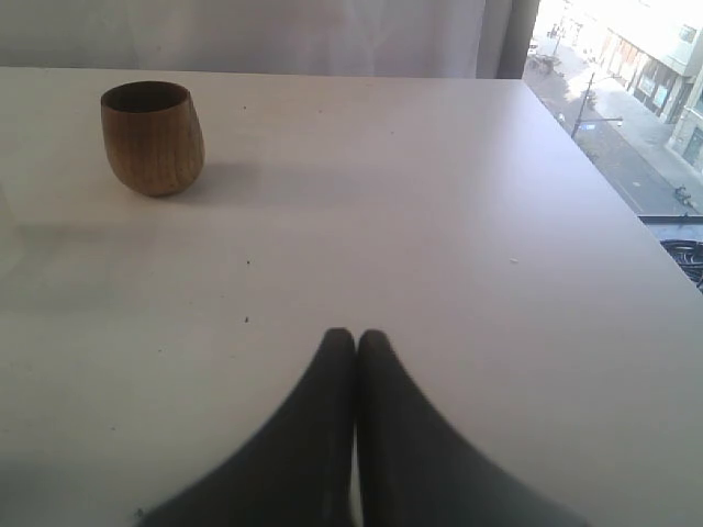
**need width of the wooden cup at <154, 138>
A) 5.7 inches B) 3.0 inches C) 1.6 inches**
B)

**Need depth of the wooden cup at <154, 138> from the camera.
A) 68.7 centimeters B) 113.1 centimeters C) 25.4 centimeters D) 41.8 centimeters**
D)

